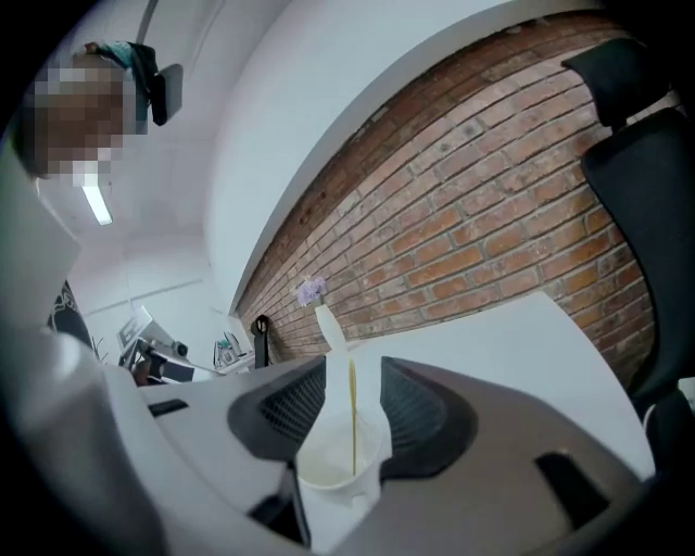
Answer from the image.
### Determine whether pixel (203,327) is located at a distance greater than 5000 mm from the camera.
no

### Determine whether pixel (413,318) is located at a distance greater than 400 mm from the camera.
yes

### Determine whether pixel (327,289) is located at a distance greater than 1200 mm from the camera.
no

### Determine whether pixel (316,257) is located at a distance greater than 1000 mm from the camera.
no

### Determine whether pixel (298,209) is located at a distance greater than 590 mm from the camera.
yes

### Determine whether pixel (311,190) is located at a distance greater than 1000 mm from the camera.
no

